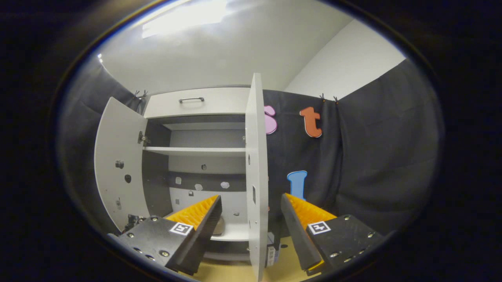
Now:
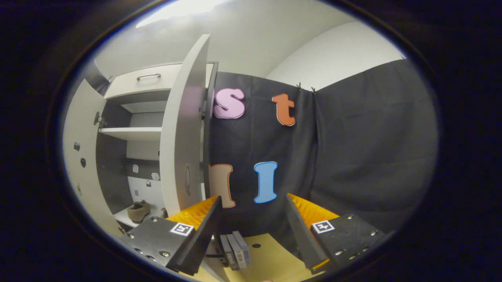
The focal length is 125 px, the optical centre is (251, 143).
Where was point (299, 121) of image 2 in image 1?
[325, 131]
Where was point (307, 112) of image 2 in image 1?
[332, 123]
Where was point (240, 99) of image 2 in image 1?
[272, 116]
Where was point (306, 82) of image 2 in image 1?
[327, 92]
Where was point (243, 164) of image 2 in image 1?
[278, 174]
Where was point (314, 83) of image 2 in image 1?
[335, 92]
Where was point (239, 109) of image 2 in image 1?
[272, 125]
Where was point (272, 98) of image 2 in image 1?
[300, 112]
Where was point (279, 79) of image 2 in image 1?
[303, 91]
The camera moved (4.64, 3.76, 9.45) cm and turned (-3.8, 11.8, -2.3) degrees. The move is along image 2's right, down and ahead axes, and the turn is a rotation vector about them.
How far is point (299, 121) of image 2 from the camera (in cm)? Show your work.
Match in image 1: (325, 131)
Lens distortion: too large to triangulate
Depth ~ 75.8 cm
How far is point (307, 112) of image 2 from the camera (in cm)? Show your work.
Match in image 1: (332, 123)
Lens distortion: too large to triangulate
Depth ~ 78.0 cm
